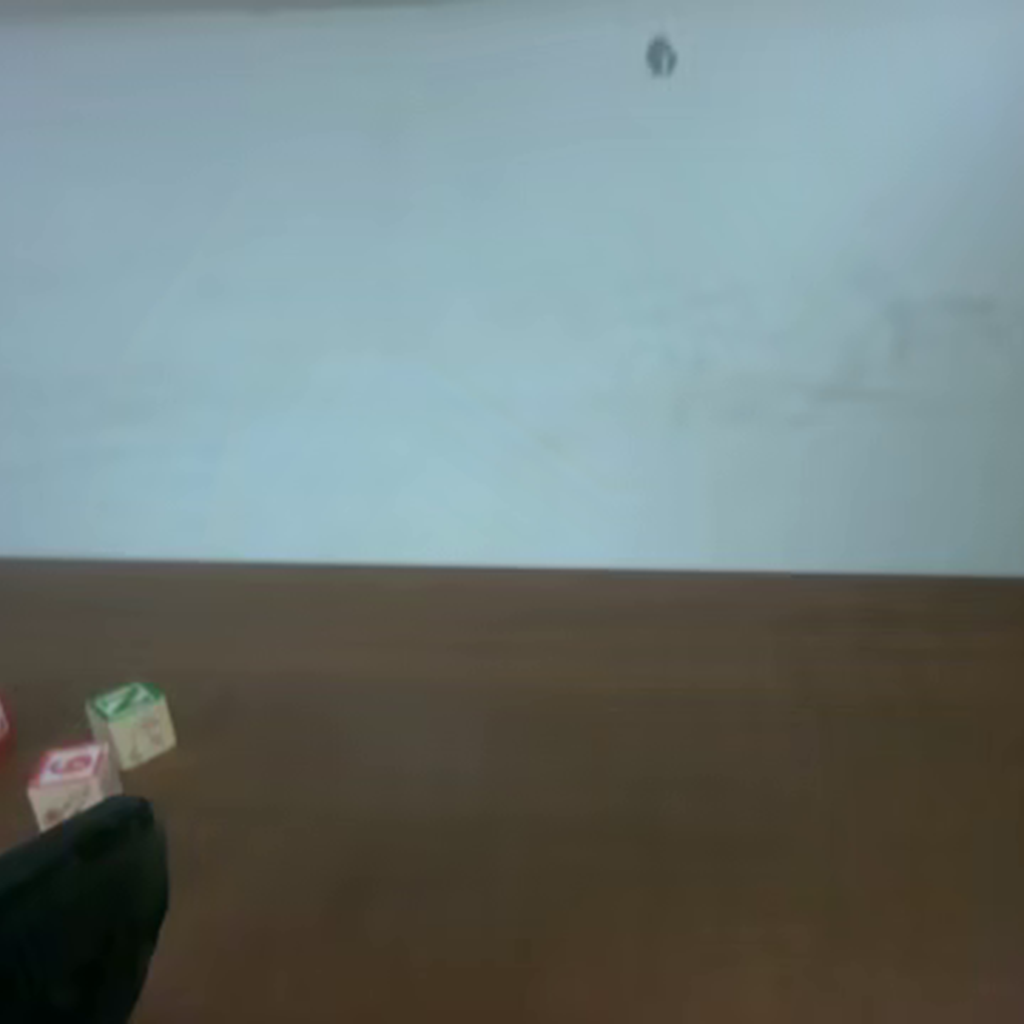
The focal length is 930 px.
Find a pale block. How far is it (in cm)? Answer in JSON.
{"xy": [132, 715], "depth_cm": 47.2}
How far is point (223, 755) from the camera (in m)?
0.48
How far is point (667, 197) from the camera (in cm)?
56.8
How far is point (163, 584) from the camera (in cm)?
66.4
